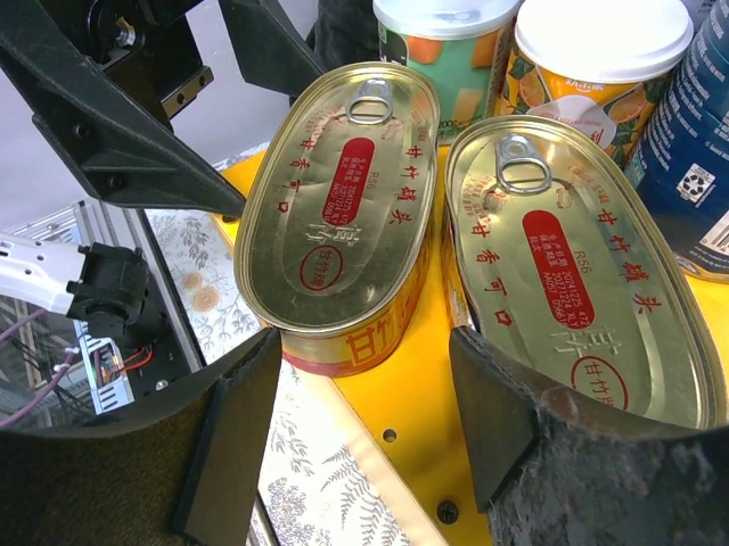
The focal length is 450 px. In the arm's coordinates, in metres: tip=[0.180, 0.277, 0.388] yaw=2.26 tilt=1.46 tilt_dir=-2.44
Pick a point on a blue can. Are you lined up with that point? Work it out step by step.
Blue can: at (677, 170)
Going straight down, the gripper lands at: (366, 333)
Gap right in the picture ~ 0.121 m
Gap up in the picture ~ 0.061 m
Picture right, in the arm's axes = (cos(yaw), sin(yaw)) = (cos(2.26), sin(2.26)) = (-0.636, 0.772)
Picture up, in the arm's axes = (-sin(yaw), cos(yaw)) = (-0.772, -0.636)
Move = gap right * picture right + gap up * picture up = 0.121 * (-0.636, 0.772) + 0.061 * (-0.772, -0.636) = (-0.124, 0.055) m
Target = tip + move = (0.180, 0.277) + (-0.124, 0.055) = (0.056, 0.332) m
Distance to move = sqrt((-0.124)**2 + 0.055**2) = 0.136 m
Lined up (within 0.02 m)? 0.136 >= 0.02, so no
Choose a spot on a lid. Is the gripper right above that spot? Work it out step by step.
Lid: at (441, 19)
Going straight down, the gripper lands at: (366, 333)
Gap right in the picture ~ 0.035 m
Gap up in the picture ~ 0.131 m
Picture right, in the arm's axes = (cos(yaw), sin(yaw)) = (cos(2.26), sin(2.26)) = (-0.636, 0.772)
Picture up, in the arm's axes = (-sin(yaw), cos(yaw)) = (-0.772, -0.636)
Move = gap right * picture right + gap up * picture up = 0.035 * (-0.636, 0.772) + 0.131 * (-0.772, -0.636) = (-0.123, -0.056) m
Target = tip + move = (0.180, 0.277) + (-0.123, -0.056) = (0.057, 0.221) m
Distance to move = sqrt((-0.123)**2 + (-0.056)**2) = 0.135 m
Lined up (within 0.02 m)? 0.135 >= 0.02, so no
